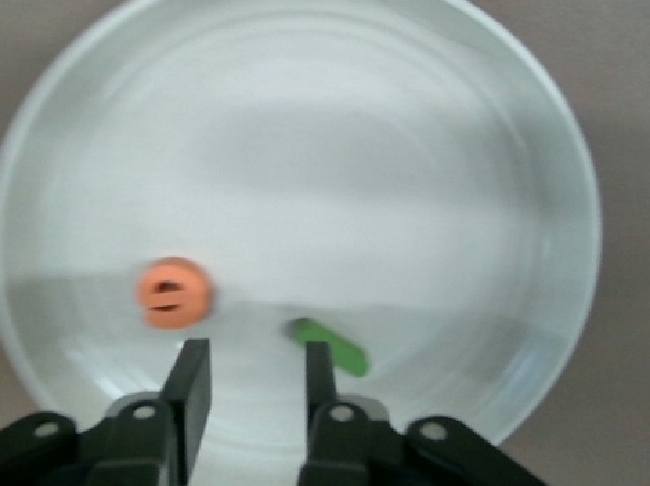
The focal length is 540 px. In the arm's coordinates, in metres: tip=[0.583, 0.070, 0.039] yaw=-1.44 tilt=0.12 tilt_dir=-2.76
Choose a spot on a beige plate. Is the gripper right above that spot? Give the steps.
Beige plate: at (292, 54)
Where the gripper would land: (262, 318)
Offset right in the picture: about 0.013 m
Offset up in the picture: about 0.095 m
Picture right, in the arm's axes = (cos(yaw), sin(yaw)) = (cos(-1.44), sin(-1.44)) = (0.130, -0.991)
Picture up, in the arm's axes = (-sin(yaw), cos(yaw)) = (0.991, 0.130)
Move = offset right * picture right + offset up * picture up = 0.013 * (0.130, -0.991) + 0.095 * (0.991, 0.130) = (0.096, -0.001) m
Goal = tip + move = (0.583, 0.070) + (0.096, -0.001) = (0.679, 0.069) m
Distance to move = sqrt(0.096^2 + (-0.001)^2) = 0.096 m
Lined up (within 0.02 m)? 0.096 >= 0.02, so no
